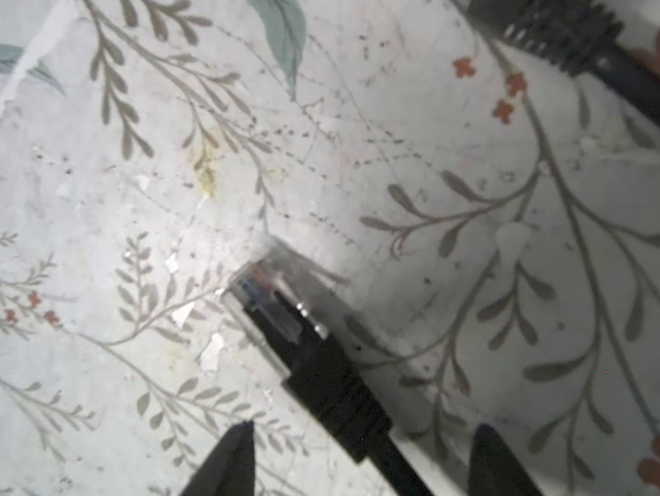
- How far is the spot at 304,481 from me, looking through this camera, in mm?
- about 122 millimetres
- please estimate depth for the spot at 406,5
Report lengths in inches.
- about 3.2 inches
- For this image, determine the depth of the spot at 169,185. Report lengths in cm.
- about 10.7 centimetres
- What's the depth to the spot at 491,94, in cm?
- about 8.2 centimetres
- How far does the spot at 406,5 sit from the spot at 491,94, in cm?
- about 2.2 centimetres
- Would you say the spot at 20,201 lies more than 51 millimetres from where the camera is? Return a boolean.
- true
